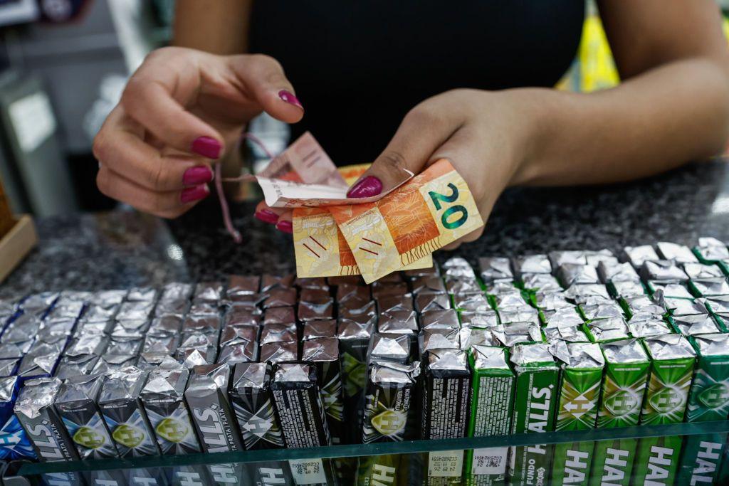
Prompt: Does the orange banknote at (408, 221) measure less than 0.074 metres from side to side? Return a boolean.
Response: true

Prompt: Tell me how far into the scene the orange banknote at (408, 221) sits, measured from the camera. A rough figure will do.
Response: 0.58 metres

